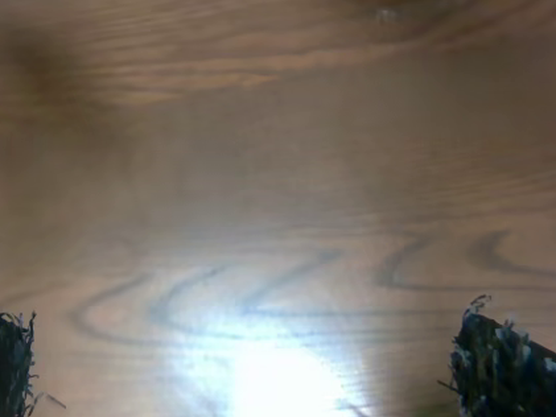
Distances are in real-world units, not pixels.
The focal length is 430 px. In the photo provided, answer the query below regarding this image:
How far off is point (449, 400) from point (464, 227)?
17.1 centimetres

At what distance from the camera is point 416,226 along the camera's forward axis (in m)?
0.436

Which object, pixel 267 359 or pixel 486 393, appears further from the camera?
pixel 267 359

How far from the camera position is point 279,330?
445mm

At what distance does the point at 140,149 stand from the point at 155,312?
174 millimetres

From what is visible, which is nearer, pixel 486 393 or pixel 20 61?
pixel 486 393

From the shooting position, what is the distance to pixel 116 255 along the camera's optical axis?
17.58 inches

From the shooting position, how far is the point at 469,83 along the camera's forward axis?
0.429m

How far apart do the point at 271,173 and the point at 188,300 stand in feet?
0.521

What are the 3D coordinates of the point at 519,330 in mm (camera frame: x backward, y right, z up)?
(-437, 230, -117)

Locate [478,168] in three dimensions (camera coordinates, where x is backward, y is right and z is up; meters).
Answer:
(-0.432, 0.190, 0.039)

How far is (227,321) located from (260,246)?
8.7cm

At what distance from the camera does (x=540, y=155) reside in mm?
430

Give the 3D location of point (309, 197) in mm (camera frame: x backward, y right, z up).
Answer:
(-438, 31, 11)

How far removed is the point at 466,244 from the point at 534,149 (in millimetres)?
108

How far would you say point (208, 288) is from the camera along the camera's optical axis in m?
0.445

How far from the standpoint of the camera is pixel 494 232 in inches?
17.08

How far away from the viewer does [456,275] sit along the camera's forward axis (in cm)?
43.7

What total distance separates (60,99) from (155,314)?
255 millimetres

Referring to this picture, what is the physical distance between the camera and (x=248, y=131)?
0.437 metres

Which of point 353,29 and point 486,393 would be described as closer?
point 486,393
